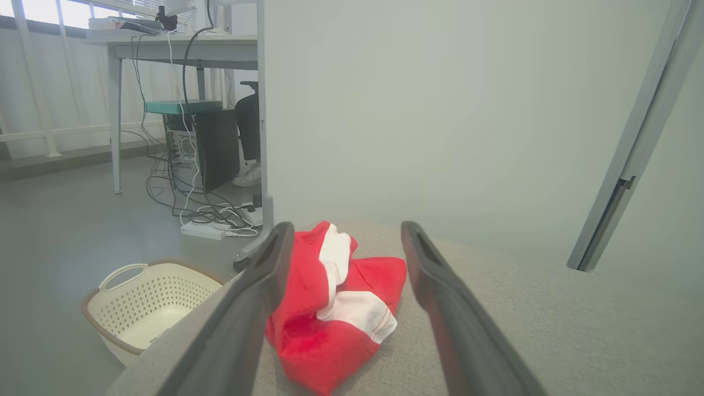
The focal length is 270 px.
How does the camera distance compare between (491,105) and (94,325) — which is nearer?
(94,325)

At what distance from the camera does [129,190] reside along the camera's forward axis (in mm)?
1525

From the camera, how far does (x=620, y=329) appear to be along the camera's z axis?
301mm

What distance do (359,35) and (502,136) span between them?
1.460ft

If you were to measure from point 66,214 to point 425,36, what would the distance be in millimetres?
1691

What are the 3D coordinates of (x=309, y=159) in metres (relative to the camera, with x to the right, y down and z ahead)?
(-0.134, -0.165, 0.863)

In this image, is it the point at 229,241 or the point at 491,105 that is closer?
the point at 491,105

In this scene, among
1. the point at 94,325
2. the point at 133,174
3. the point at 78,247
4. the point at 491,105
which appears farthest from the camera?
the point at 133,174

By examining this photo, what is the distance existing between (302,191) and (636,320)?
0.815 m

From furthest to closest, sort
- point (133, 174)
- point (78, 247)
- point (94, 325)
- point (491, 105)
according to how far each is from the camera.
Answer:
point (133, 174) > point (78, 247) > point (491, 105) > point (94, 325)

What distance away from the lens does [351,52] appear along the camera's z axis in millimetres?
714

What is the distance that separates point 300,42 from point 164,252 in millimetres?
912

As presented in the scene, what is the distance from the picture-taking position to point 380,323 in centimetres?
23.8

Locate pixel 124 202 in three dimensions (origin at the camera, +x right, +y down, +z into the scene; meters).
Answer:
(-1.200, -0.051, 1.386)

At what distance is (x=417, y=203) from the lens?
0.781 m

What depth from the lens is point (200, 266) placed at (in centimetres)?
95.8

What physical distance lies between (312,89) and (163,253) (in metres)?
0.838

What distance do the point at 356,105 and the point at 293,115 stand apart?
20.8 centimetres

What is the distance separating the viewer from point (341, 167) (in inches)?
32.71

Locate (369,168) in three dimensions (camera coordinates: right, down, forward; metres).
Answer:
(0.051, -0.128, 0.798)

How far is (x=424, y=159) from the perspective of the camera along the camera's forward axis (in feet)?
2.406

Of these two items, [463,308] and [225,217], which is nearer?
[463,308]

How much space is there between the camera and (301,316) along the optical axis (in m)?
0.214
